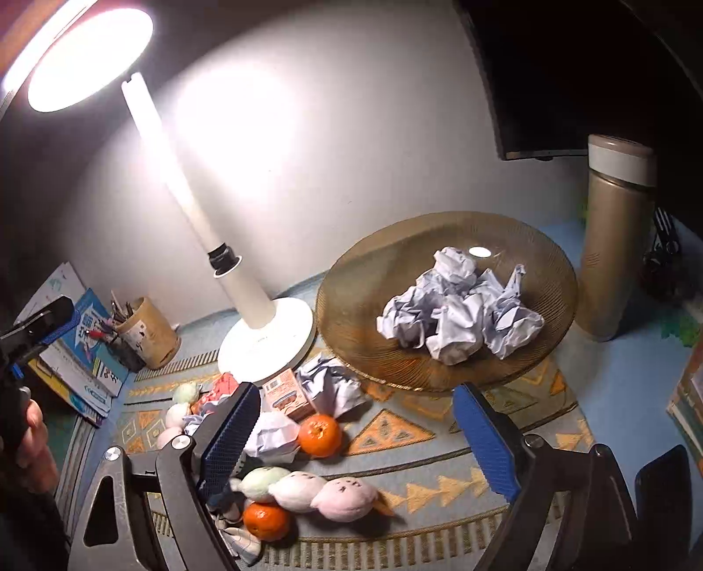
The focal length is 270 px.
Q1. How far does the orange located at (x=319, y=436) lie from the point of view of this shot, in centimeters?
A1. 21.5cm.

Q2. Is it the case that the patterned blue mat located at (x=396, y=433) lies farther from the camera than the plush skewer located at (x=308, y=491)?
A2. Yes.

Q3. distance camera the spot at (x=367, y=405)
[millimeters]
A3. 257mm.

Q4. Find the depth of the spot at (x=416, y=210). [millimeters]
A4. 363mm.

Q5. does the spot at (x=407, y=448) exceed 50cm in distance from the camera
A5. No.

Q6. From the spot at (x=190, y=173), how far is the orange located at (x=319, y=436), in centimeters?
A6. 37.8cm.

